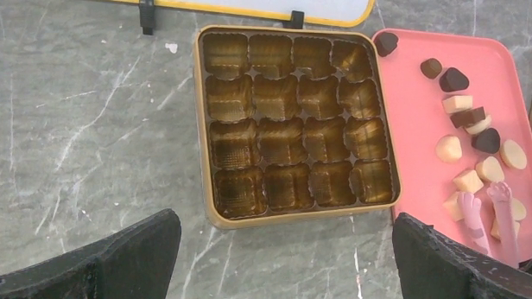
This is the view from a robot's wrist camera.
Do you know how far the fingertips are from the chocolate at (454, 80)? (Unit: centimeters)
around 39.1 centimetres
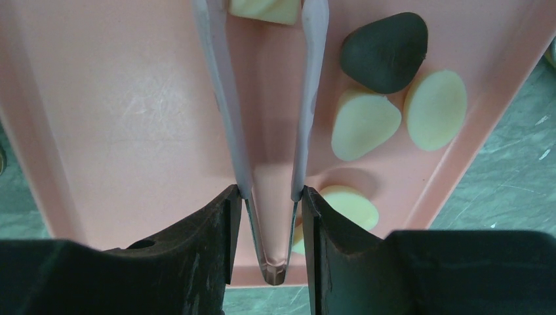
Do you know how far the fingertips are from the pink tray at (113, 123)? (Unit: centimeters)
around 8.2 centimetres
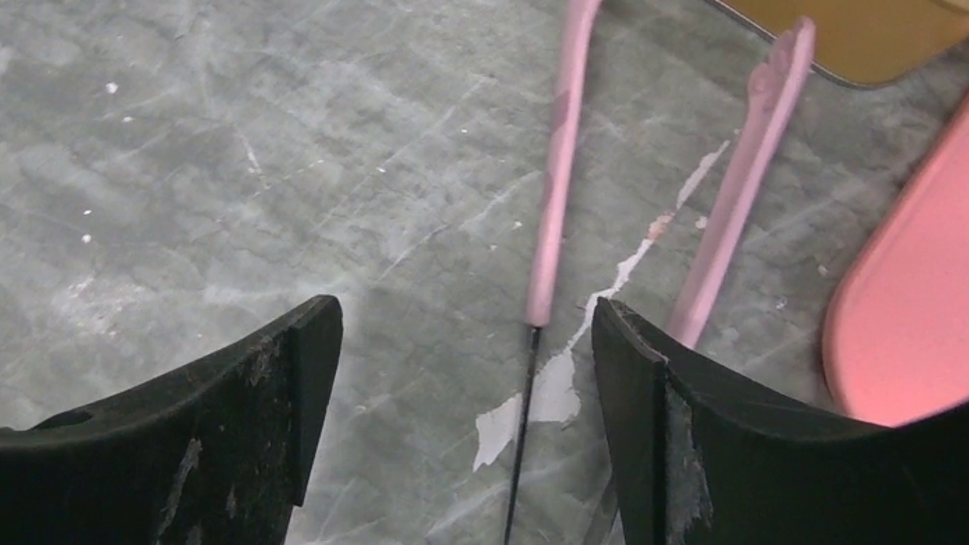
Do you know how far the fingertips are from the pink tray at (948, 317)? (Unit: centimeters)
around 13.4 centimetres
